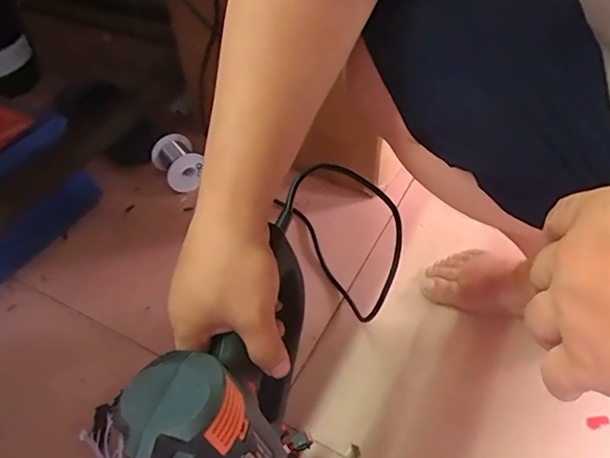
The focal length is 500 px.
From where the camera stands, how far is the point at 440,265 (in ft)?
2.119

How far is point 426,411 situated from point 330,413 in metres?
0.101

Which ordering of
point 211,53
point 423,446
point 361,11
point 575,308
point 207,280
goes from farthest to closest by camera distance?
point 211,53, point 423,446, point 361,11, point 207,280, point 575,308

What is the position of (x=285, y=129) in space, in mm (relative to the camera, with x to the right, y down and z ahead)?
(-13, -67, 333)

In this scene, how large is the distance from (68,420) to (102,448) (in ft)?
0.484

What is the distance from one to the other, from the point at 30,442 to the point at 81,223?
298 millimetres

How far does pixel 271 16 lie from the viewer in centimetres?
30.9

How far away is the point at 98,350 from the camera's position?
60.9cm

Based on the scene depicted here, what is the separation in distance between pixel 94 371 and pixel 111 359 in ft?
0.077

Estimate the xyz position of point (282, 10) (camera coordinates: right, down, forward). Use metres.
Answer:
(-0.014, -0.135, 0.309)

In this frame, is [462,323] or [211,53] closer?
[462,323]

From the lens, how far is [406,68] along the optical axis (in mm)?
362

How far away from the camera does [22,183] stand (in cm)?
63.5

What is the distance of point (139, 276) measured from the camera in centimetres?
70.0

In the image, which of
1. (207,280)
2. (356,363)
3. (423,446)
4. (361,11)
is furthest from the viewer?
(356,363)

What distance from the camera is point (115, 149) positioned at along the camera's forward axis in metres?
0.742

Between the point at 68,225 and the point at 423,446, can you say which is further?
the point at 68,225

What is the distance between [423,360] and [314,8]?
39.6cm

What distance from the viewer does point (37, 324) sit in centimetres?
61.0

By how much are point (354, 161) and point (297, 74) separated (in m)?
0.354

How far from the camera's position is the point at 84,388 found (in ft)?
2.013

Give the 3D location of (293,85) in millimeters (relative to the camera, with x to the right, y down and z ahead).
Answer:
(-7, -94, 326)

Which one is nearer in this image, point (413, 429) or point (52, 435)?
point (413, 429)
